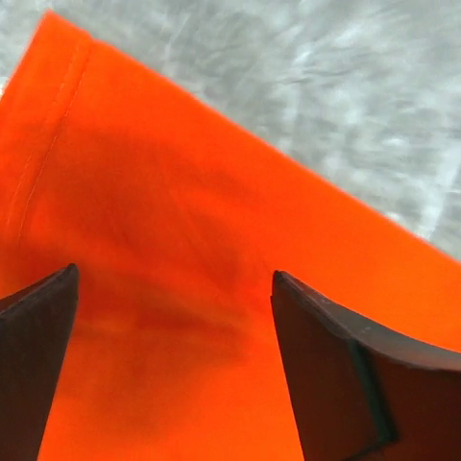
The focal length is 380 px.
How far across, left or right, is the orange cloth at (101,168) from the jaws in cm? 3.3 centimetres left
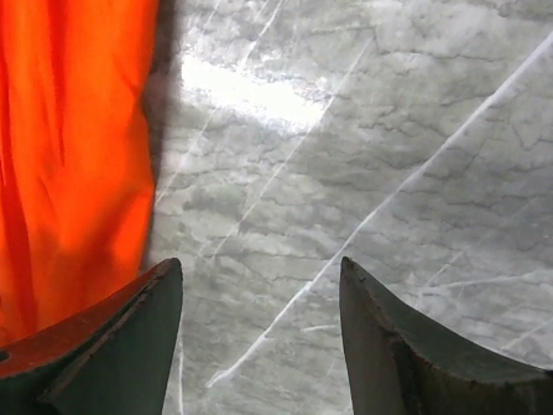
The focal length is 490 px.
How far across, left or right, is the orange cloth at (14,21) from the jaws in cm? 10.4 centimetres left
